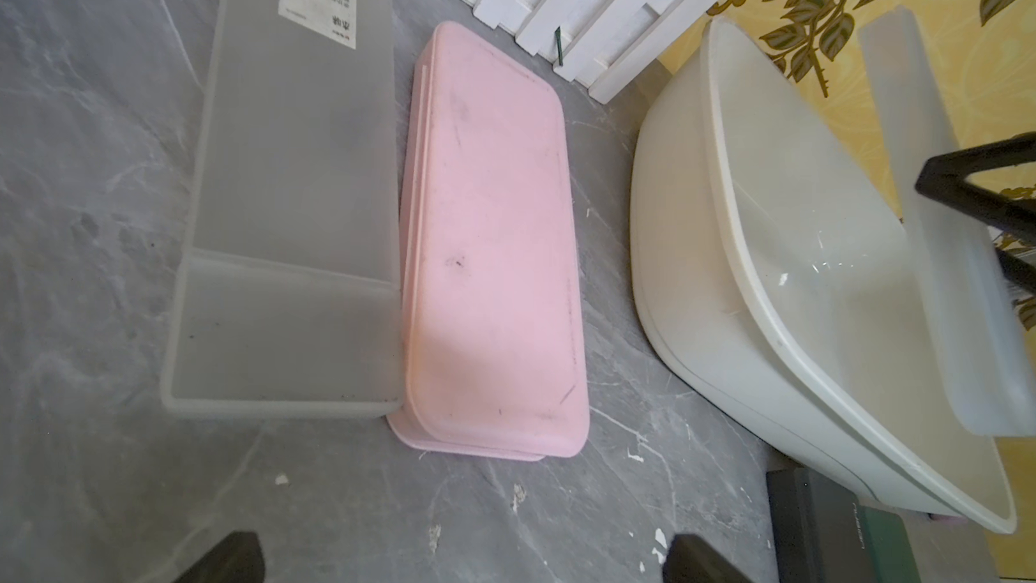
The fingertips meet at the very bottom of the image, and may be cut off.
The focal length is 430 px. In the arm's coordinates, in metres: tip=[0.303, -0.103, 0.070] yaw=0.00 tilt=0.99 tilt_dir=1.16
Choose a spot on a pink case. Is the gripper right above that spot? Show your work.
Pink case: at (493, 242)
Going straight down, the gripper lands at: (354, 541)
Error right in the picture ≈ 0.041 m
Error up in the picture ≈ 0.110 m
Picture right, in the arm's axes = (cos(yaw), sin(yaw)) = (cos(0.00), sin(0.00)) = (1.000, 0.000)
Picture up, in the arm's axes = (-sin(yaw), cos(yaw)) = (0.000, 1.000)
Move = error right × picture right + error up × picture up = 0.041 × (1.000, 0.000) + 0.110 × (0.000, 1.000) = (0.041, 0.110) m
Target = tip + move = (0.303, -0.103) + (0.041, 0.110) = (0.344, 0.007) m
Length of the move = √(0.041² + 0.110²) = 0.117 m
Lined up (within 0.02 m)? 0.117 ≥ 0.02, so no
